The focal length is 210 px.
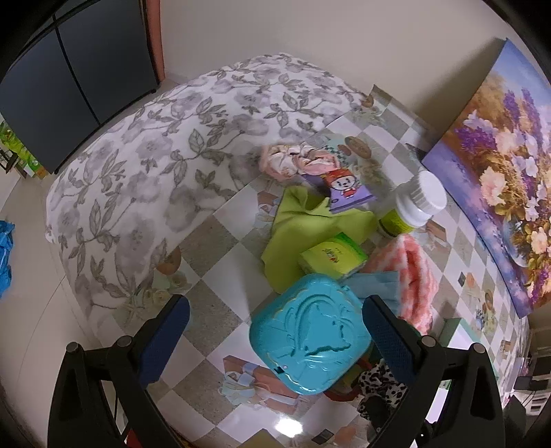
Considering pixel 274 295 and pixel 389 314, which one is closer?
pixel 389 314

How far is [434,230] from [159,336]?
1.298 ft

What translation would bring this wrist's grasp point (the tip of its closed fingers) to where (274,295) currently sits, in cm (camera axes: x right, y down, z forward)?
(0.0, 3.1, 10.1)

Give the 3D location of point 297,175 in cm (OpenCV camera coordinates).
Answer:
(3.2, -8.6, 28.7)

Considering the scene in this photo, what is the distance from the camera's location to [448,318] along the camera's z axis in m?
0.24

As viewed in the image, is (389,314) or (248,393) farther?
(248,393)

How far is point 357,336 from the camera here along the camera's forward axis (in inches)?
5.55

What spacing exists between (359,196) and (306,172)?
0.238 feet

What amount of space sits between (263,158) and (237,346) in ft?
0.77

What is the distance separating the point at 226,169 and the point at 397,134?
1.201 ft

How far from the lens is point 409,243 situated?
20.5 cm

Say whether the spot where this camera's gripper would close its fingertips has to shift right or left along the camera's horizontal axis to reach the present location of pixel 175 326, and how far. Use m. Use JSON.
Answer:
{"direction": "left", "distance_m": 0.048}

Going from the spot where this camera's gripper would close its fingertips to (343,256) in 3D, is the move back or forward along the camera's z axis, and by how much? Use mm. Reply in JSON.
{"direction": "forward", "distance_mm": 90}

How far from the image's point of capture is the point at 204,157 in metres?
0.28

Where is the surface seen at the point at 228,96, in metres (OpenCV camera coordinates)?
(-0.090, -0.272, 0.338)

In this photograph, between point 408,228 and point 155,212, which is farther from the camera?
point 155,212

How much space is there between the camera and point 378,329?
0.09 metres

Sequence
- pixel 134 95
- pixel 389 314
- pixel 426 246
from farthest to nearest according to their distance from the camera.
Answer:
pixel 134 95 → pixel 426 246 → pixel 389 314

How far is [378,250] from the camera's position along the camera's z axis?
0.867 feet

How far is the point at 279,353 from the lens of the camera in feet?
0.43

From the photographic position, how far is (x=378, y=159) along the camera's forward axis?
32.3 cm

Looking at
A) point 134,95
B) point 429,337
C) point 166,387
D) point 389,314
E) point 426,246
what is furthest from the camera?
point 134,95

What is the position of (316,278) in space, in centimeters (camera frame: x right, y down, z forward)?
(3.2, 3.1, 15.7)

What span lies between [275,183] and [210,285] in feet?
0.51

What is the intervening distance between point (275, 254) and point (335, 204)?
91 mm

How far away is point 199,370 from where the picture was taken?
191 mm

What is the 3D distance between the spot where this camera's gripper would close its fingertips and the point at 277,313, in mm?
23
